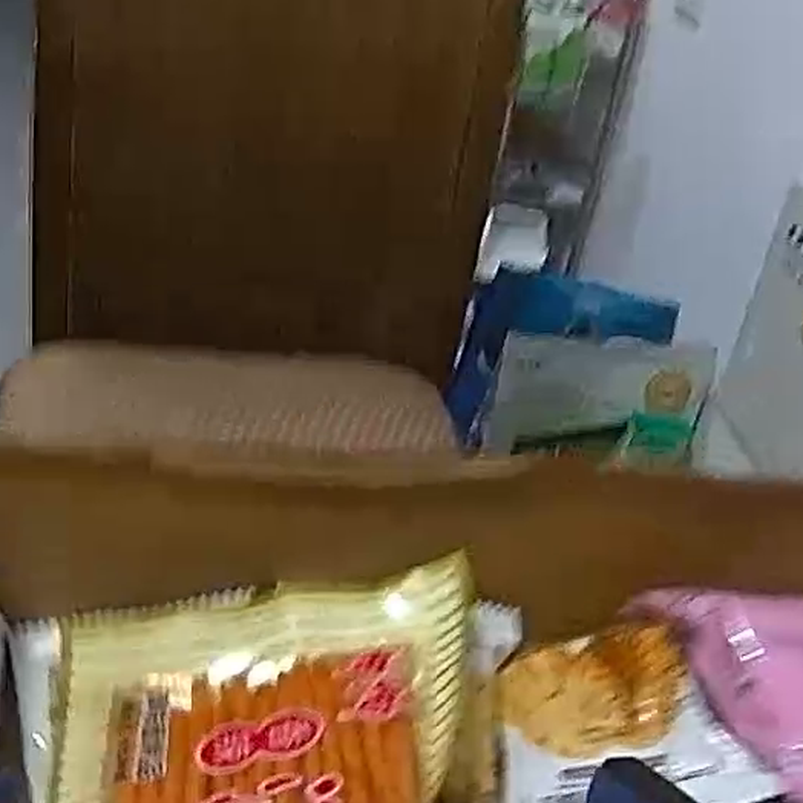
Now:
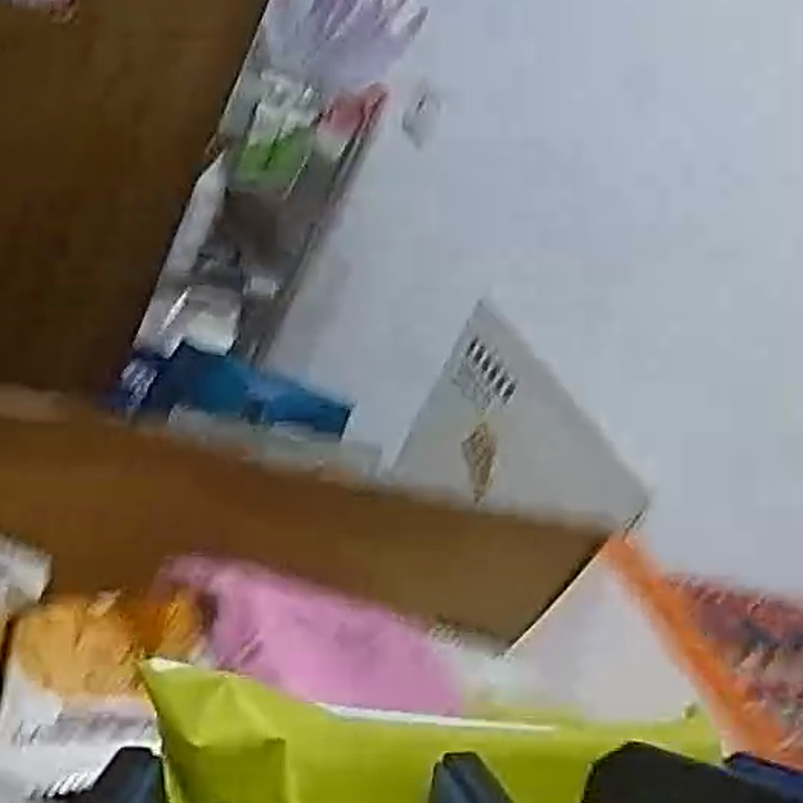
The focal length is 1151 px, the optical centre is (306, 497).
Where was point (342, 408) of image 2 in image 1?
[667, 309]
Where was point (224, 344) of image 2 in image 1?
[538, 260]
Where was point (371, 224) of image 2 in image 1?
[664, 117]
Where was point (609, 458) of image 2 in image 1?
out of view
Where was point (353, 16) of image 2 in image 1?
out of view
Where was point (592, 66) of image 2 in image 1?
out of view
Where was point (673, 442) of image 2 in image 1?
out of view
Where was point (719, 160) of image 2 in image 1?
out of view
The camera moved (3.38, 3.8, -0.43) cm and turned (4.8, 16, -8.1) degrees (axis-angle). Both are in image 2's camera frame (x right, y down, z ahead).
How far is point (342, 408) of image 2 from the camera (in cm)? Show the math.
Same point in image 1: (667, 309)
Lens distortion: too large to triangulate
Depth by eye ≈ 165.8 cm
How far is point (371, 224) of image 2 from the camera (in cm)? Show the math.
Same point in image 1: (664, 117)
Lens distortion: too large to triangulate
Depth by eye ≈ 172.1 cm
